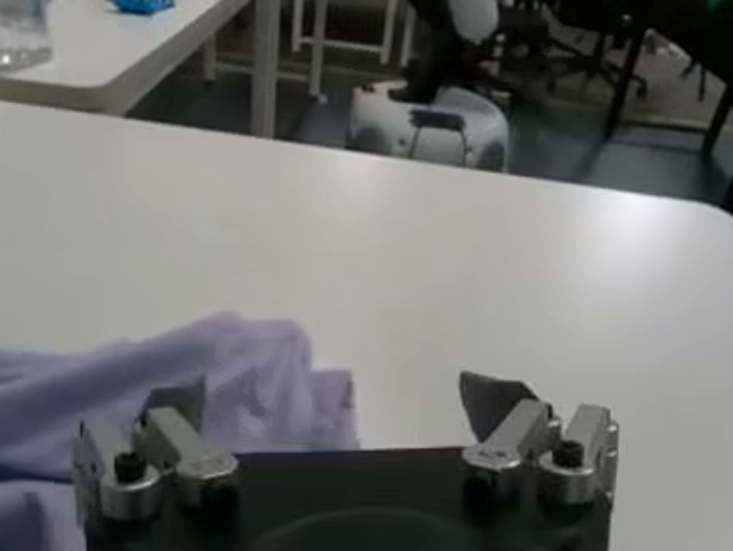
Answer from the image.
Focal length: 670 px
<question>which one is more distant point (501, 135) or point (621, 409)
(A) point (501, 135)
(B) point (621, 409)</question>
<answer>(A)</answer>
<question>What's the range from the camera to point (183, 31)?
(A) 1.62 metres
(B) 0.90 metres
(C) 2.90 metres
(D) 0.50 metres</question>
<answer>(B)</answer>
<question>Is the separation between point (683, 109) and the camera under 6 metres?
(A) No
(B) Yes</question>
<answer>(B)</answer>
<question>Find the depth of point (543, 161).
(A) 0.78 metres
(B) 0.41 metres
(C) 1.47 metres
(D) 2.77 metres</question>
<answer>(D)</answer>
